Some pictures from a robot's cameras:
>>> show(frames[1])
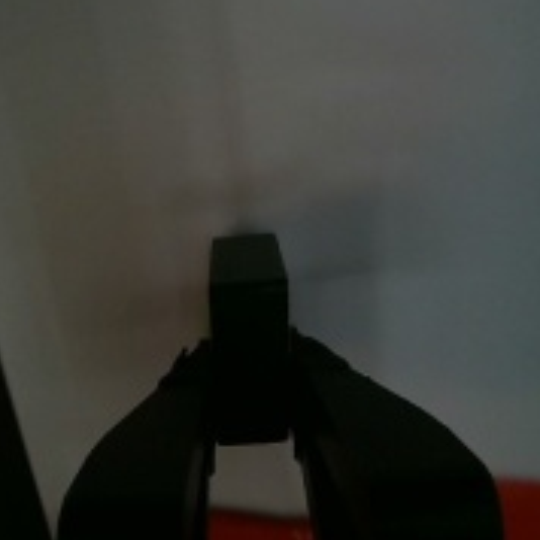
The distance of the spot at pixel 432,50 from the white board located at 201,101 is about 7 cm.
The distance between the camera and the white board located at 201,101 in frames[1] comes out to 15 cm.
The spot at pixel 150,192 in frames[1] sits 15 cm from the camera.
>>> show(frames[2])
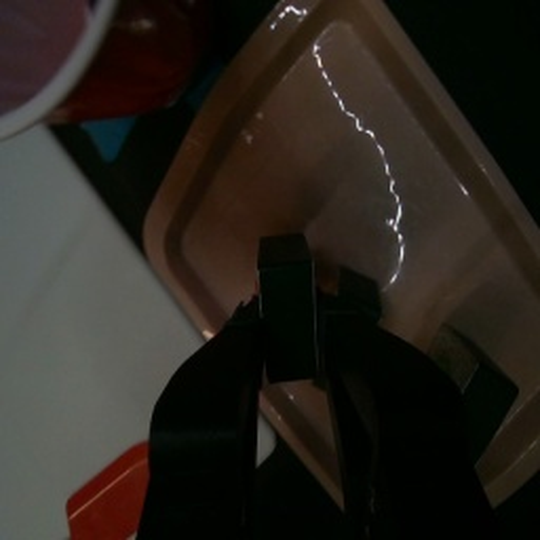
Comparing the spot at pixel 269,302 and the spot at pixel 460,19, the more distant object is the spot at pixel 460,19.
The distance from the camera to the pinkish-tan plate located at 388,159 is 16 cm.
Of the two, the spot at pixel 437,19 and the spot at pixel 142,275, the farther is the spot at pixel 142,275.
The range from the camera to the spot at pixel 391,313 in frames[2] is 18 cm.
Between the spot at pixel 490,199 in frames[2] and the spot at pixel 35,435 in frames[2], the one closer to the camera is the spot at pixel 490,199 in frames[2].
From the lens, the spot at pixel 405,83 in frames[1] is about 15 cm away.
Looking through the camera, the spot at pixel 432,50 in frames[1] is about 14 cm away.
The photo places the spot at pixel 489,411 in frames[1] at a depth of 17 cm.
